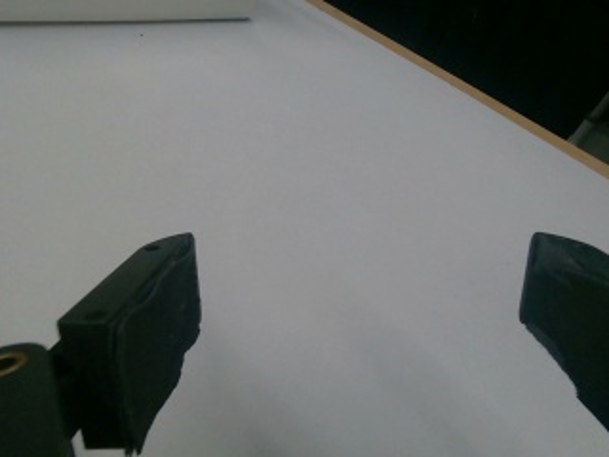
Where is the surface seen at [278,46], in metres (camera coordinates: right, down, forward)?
(-0.024, -0.170, 0.388)

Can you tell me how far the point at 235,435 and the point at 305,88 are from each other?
0.273 meters

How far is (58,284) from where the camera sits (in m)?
0.161

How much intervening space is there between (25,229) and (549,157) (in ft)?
1.290

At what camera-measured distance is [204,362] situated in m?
0.152

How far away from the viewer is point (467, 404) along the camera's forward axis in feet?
0.541

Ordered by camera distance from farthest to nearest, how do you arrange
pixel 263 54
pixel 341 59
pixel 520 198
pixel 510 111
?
pixel 510 111 → pixel 341 59 → pixel 263 54 → pixel 520 198

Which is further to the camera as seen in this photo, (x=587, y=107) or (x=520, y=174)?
(x=587, y=107)

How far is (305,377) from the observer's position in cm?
15.7

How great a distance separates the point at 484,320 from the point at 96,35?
330 millimetres

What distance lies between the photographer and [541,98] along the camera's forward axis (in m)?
1.692

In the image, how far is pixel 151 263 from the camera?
0.081 meters

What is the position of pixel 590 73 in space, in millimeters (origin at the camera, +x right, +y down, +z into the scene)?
(1072, -580, 1489)

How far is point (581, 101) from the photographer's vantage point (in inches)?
60.32

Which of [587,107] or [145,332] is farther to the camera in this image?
[587,107]

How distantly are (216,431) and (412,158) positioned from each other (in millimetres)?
227

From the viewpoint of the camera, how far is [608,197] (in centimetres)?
33.6
